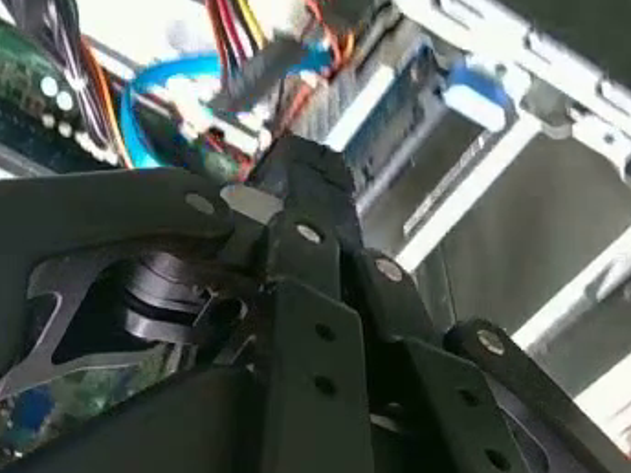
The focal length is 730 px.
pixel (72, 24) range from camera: 27.1 cm
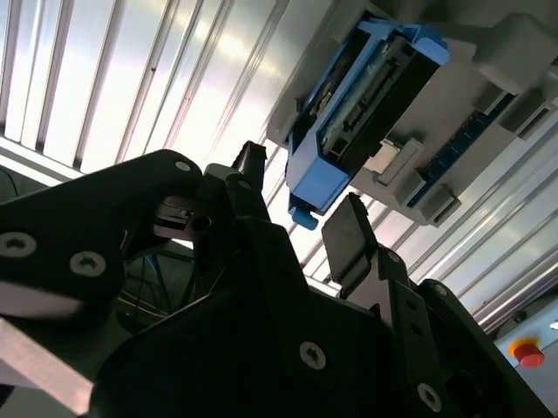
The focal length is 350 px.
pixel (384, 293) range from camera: 9.6 cm
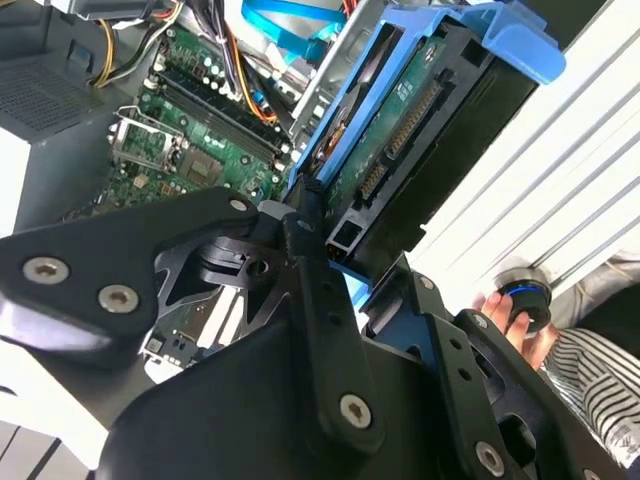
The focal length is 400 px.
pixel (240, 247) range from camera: 10.6 cm
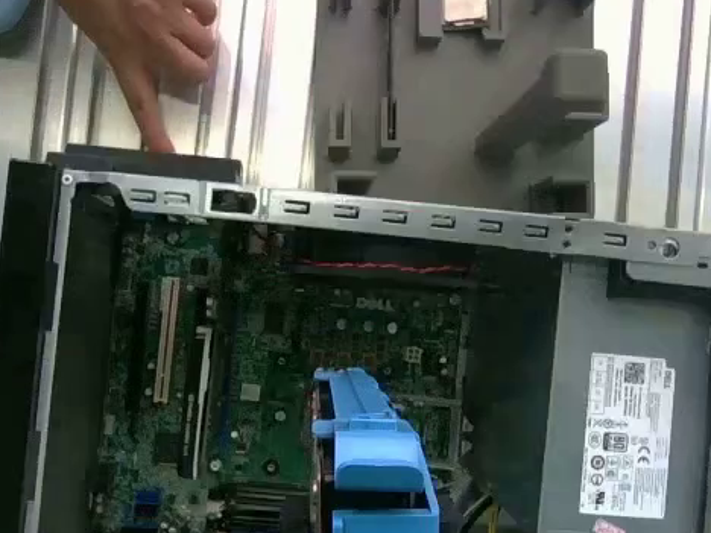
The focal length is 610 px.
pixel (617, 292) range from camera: 29.3 cm
